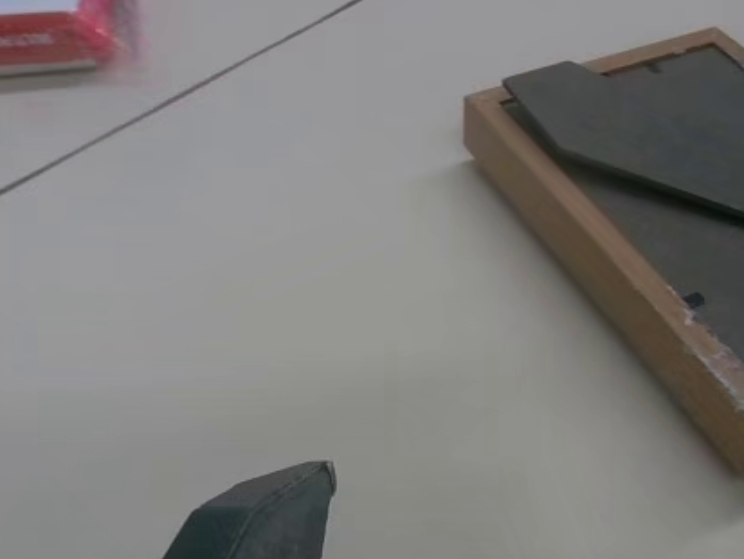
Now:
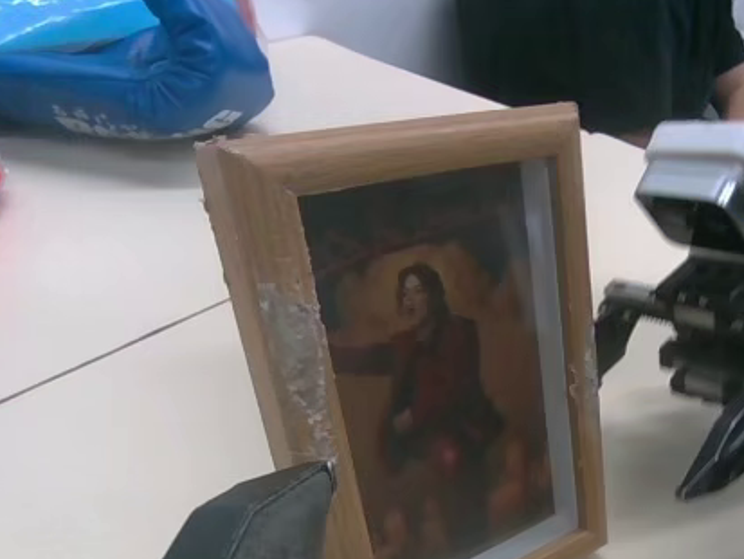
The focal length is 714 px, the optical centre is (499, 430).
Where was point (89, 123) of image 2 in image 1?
out of view
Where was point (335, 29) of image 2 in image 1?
out of view
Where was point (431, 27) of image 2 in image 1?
out of view
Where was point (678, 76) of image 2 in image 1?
out of view
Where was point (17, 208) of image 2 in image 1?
out of view
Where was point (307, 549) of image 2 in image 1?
on the gripper
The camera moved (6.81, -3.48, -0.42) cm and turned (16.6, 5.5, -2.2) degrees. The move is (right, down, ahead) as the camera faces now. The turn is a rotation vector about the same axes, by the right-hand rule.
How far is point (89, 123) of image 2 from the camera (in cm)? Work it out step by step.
Match in image 1: out of view, so can't triangulate
Estimated depth: about 50.6 cm
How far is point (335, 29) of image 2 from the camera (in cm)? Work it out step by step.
Match in image 1: out of view, so can't triangulate
Estimated depth: about 82.8 cm
